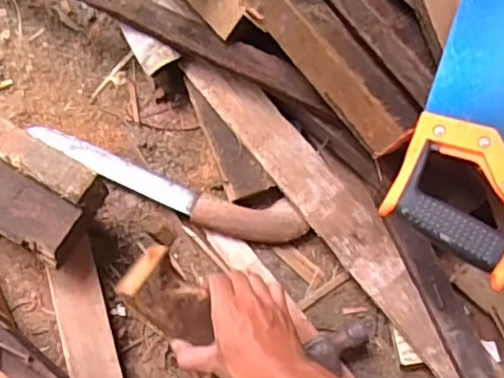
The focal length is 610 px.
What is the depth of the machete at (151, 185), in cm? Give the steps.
Edges: (28, 132), (301, 214)
Real span: about 33.4 cm
Span in pixels = sqrt((301 - 28)^2 + (214 - 132)^2) = 285 px
Distance from the camera = focal length * real span / span in pixels = 610 * 33.4 / 285 = 71.5 cm
